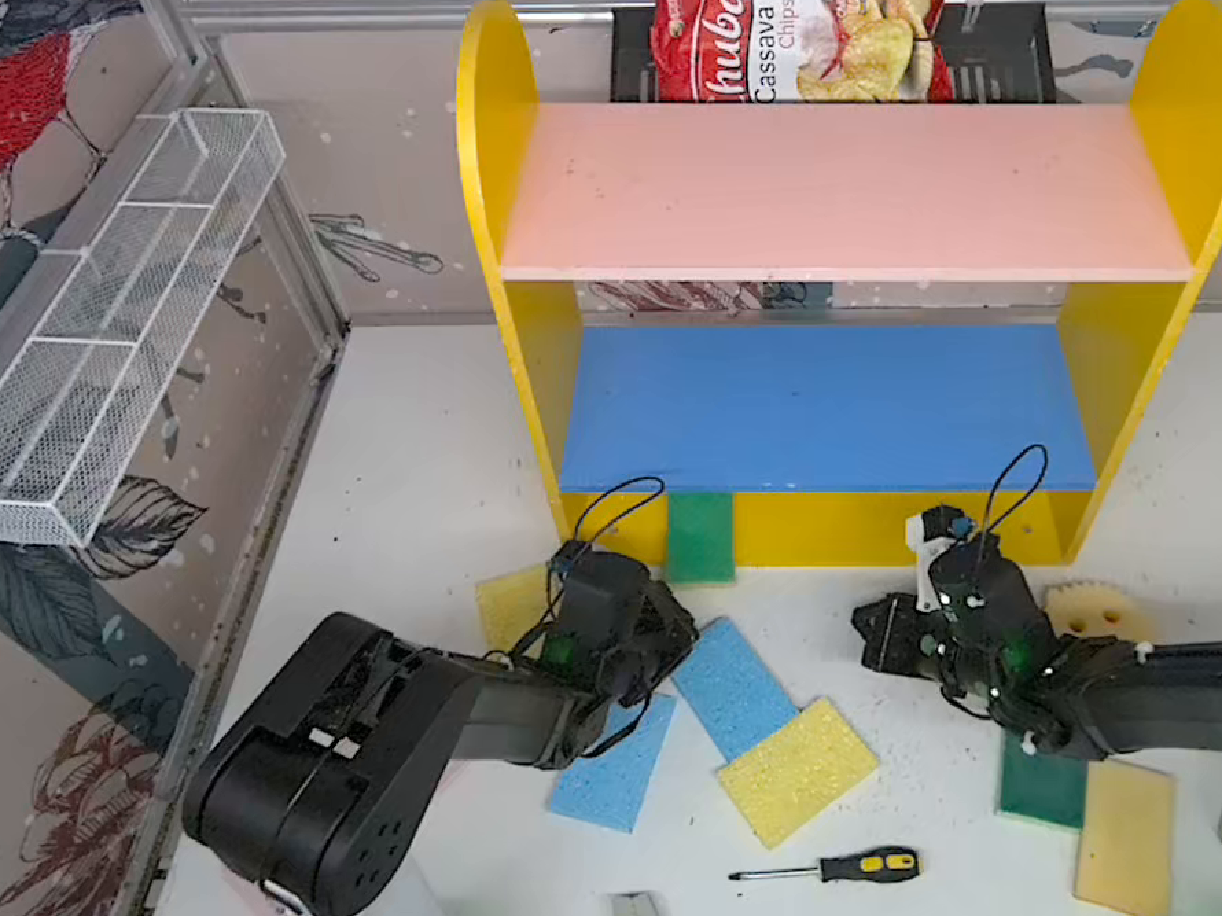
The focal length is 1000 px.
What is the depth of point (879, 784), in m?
0.861
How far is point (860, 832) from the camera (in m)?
0.852
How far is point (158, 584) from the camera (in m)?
0.949
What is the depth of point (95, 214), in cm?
81.5
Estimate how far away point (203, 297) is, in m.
0.820
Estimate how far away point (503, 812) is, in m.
0.855
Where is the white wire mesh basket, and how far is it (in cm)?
(39, 458), 71.0 cm
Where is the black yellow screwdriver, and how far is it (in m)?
(872, 863), 0.808 m
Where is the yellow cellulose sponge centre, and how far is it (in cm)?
(801, 766), 86.8 cm
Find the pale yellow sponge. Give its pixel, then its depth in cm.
(1127, 810), 84.3 cm
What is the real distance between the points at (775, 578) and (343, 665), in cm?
51.7
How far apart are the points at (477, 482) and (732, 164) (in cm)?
50.9
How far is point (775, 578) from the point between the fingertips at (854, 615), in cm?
9.1
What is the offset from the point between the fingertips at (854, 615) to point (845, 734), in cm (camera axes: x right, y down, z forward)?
-1.3, 9.5, -4.4
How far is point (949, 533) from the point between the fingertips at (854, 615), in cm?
14.0
